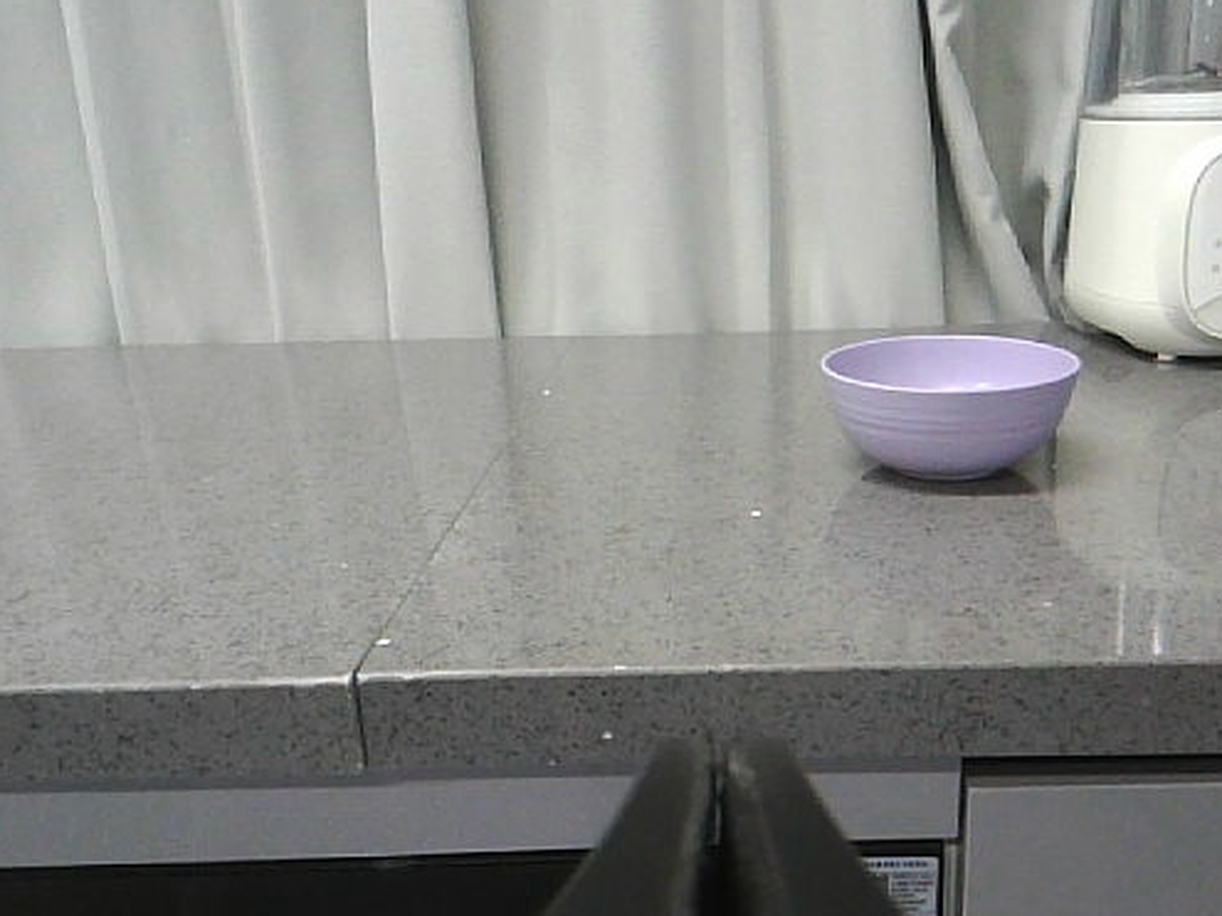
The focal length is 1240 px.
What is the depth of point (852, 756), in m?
0.478
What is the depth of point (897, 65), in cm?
99.1
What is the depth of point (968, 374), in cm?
70.7
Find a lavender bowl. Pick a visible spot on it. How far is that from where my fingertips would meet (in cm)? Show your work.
Where the fingertips would meet: pixel (723, 832), depth ~ 12.0 cm
Lavender bowl: pixel (934, 406), depth ~ 59.7 cm
Ahead = object depth - fingertip depth = 59.7 - 12.0 = 47.7 cm
Right of the fingertips ~ 10.2 cm
Down from the fingertips ~ -8.7 cm
Straight-line distance = sqrt(ahead**2 + right**2 + down**2) = sqrt(47.7**2 + 10.2**2 + (-8.7)**2) = 49.5 cm
